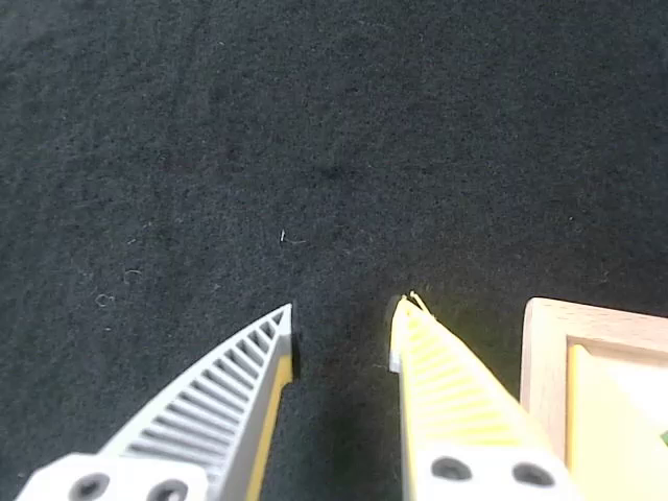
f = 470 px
Input: the depth at the surface at x=371, y=446 in meters? Digits only.
Output: 0.135
Input: the depth at the surface at x=501, y=78 in meters? Digits only.
Output: 0.183
Input: the depth at the surface at x=548, y=20 in meters? Digits only.
Output: 0.193
Input: the depth at the surface at x=372, y=474 in meters? Digits only.
Output: 0.132
Input: the depth at the surface at x=350, y=118 in meters? Digits only.
Output: 0.176
Input: the depth at the surface at x=348, y=248 in meters? Digits only.
Output: 0.156
